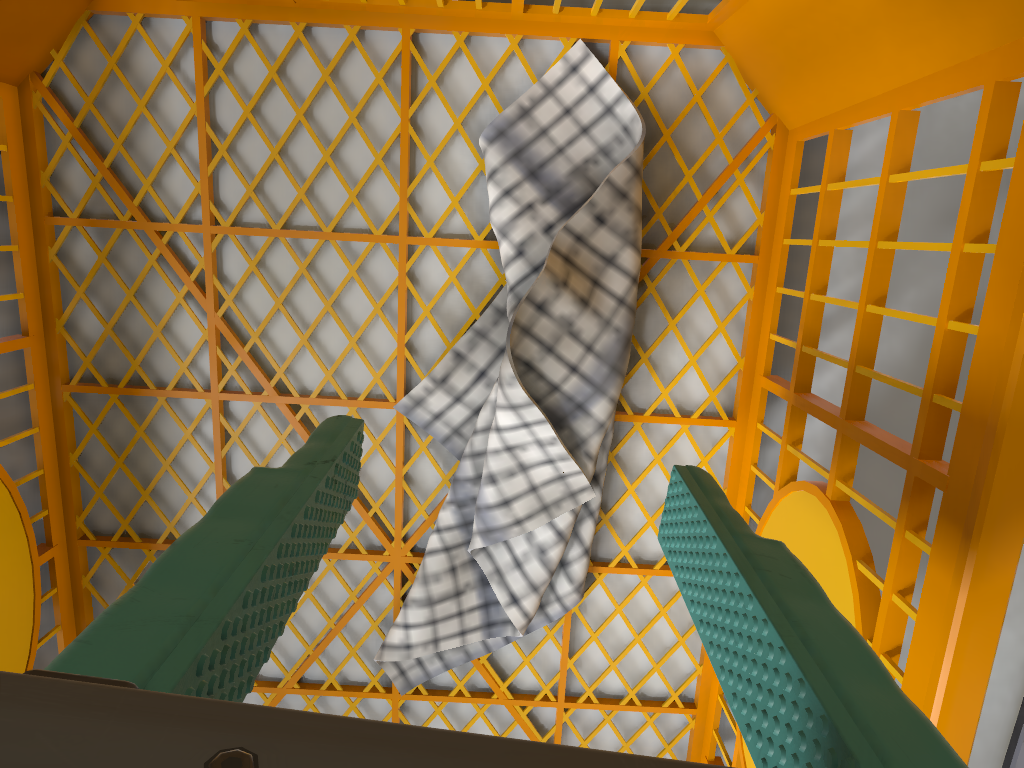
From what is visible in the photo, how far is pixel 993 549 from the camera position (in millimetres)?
143

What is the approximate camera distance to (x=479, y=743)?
0.072m

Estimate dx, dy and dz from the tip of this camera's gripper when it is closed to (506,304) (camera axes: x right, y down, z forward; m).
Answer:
(-0.002, -0.056, 0.044)

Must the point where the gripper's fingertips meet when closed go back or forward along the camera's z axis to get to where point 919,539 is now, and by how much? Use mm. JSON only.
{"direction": "back", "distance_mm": 45}

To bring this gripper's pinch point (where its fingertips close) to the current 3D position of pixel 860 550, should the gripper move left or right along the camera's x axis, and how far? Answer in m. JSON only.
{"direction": "right", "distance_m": 0.092}

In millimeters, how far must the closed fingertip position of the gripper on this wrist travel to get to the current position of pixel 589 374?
52

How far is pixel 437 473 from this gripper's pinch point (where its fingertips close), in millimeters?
73

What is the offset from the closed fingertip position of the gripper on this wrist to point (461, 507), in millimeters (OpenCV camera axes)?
(-19, 18, 56)

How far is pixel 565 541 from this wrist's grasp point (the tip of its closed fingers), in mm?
64

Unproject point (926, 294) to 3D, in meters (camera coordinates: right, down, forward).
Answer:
(0.149, -0.032, 0.255)

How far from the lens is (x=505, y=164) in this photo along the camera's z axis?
232mm

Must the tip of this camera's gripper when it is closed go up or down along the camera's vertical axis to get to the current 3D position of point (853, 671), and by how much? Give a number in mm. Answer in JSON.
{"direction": "down", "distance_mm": 18}

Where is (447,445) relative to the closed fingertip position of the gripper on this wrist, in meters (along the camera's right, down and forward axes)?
(-0.024, -0.005, 0.057)

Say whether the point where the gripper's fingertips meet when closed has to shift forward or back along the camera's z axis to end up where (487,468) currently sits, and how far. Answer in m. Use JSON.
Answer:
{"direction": "forward", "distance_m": 0.043}

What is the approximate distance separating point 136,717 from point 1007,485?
0.497 feet

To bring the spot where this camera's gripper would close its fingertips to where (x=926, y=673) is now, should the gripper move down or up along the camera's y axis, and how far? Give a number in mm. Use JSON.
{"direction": "down", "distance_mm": 36}

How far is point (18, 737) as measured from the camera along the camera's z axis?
2.53 inches

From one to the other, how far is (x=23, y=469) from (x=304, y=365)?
4.67 inches

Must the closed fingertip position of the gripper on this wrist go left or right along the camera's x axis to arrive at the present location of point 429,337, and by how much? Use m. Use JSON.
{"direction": "left", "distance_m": 0.031}

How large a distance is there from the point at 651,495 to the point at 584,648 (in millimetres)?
69
